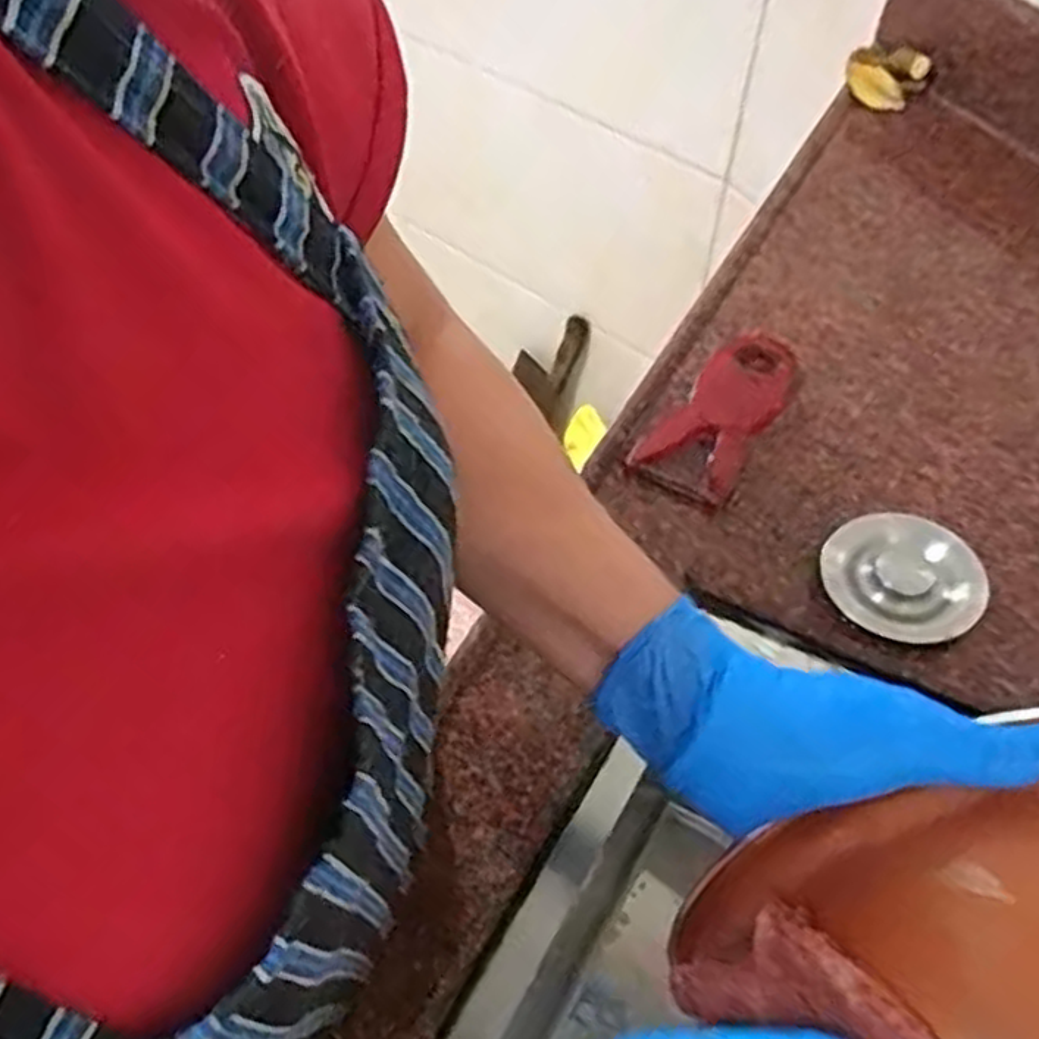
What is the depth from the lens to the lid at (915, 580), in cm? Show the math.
Opposite edges: (819, 581), (990, 582)
Actual size across the view ~ 9.5 cm
Size in the image = sqrt((990 - 819)**2 + (582 - 581)**2) = 171 px
Focal length ~ 920 px
Depth = focal length * actual size / size in the image = 920 * 9.5 / 171 = 51.1 cm
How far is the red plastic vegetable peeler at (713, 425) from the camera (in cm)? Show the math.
Opposite edges: (767, 335), (669, 490)
Actual size across the view ~ 11.8 cm
Size in the image = sqrt((767 - 669)**2 + (490 - 335)**2) = 183 px
Depth = focal length * actual size / size in the image = 920 * 11.8 / 183 = 59.3 cm
